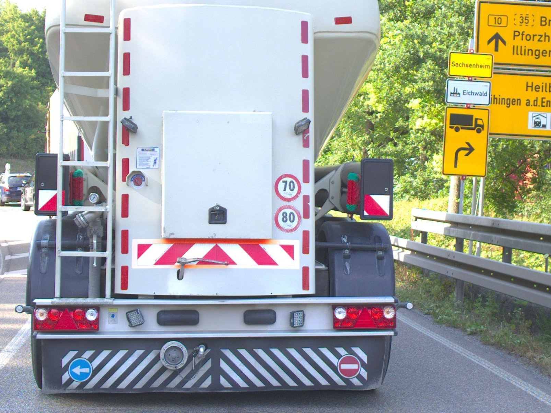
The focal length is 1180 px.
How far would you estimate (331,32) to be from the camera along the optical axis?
322 inches

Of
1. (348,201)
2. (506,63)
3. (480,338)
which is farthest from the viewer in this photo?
(506,63)

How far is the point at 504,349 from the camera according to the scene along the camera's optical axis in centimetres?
1100

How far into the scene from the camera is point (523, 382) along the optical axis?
9261 millimetres

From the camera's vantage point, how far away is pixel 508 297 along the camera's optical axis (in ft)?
41.8

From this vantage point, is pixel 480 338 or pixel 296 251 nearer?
pixel 296 251

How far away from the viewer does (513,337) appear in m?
11.2

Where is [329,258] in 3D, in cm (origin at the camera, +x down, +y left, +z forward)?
(40, -41, 906)

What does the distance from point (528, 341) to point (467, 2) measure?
13.8 meters

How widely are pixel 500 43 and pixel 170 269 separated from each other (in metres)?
10.8

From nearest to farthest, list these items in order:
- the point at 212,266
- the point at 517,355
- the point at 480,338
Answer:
the point at 212,266 < the point at 517,355 < the point at 480,338

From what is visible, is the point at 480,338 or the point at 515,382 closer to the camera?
the point at 515,382

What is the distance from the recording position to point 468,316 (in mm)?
12889

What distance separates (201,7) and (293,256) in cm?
179

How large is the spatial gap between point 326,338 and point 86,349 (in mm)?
1585

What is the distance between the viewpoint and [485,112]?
15.3 meters

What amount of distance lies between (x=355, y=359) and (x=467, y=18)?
56.6 ft

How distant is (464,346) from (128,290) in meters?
4.58

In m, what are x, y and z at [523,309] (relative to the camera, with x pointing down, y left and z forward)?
(1.06, -2.57, 12.26)

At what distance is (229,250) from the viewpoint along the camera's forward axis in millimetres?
7793

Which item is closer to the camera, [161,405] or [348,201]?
[161,405]

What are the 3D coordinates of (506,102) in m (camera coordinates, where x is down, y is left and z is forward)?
(-1.54, -3.42, 17.56)

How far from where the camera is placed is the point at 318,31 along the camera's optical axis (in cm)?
822
